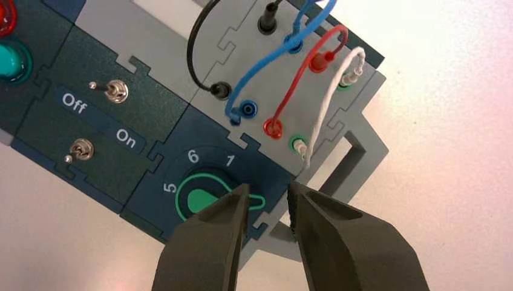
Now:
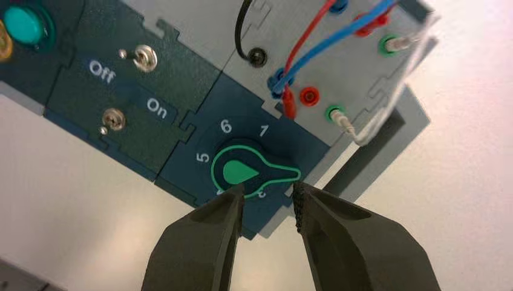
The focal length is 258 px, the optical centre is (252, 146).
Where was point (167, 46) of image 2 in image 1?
[138, 80]
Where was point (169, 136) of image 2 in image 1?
[136, 166]
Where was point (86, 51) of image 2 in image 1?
[61, 84]
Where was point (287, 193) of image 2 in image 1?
[255, 225]
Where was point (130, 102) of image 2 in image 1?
[100, 132]
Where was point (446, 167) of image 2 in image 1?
[418, 200]
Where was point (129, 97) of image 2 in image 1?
[99, 128]
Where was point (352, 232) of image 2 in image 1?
on the gripper
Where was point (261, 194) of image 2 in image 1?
hidden
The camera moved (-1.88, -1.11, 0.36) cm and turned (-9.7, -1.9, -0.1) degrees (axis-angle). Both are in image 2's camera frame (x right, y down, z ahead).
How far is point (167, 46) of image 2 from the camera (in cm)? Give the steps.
Match in image 1: (138, 80)
Lens distortion: small
With the camera's turn undone = (138, 80) rotated by (9.7, 1.9, 0.1) degrees = (142, 32)
Parallax in x = 142 - 167 = -25 px
Pixels from centre = 142 - 252 = -110 px
Depth = (focal length * move right - pixels from centre * move ahead) / parallax = (258 * (-1.88) - (-110) * 0.36) / (-25) = (-485.04 - (-39.6)) / (-25) = -445.44 / (-25) = 17.8 cm
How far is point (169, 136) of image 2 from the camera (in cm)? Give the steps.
Match in image 1: (136, 166)
Lens distortion: small
With the camera's turn undone = (136, 166) rotated by (9.7, 1.9, 0.1) degrees = (146, 122)
Parallax in x = 146 - 169 = -23 px
Pixels from centre = 146 - 252 = -106 px
Depth = (focal length * move right - pixels from centre * move ahead) / parallax = (258 * (-1.88) - (-106) * 0.36) / (-23) = (-485.04 - (-38.16)) / (-23) = -446.88 / (-23) = 19.4 cm
